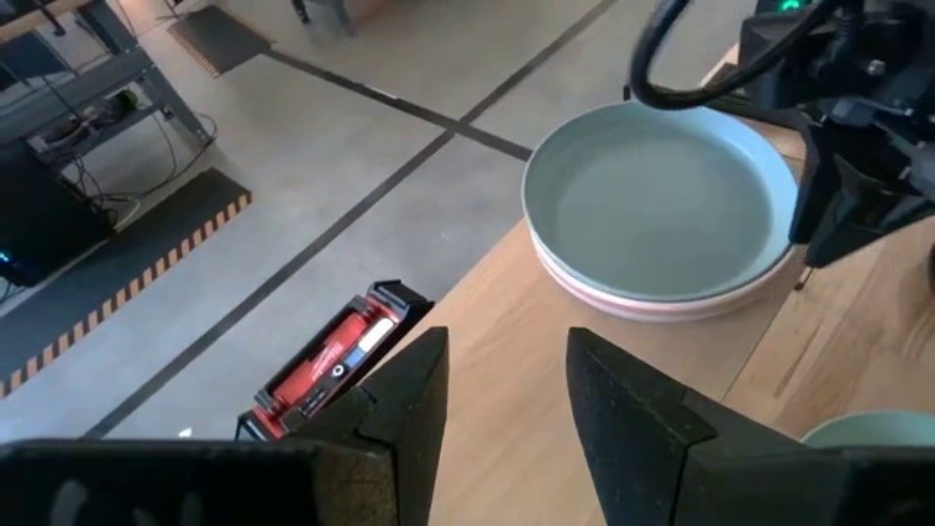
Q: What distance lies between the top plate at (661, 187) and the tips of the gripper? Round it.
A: 12 inches
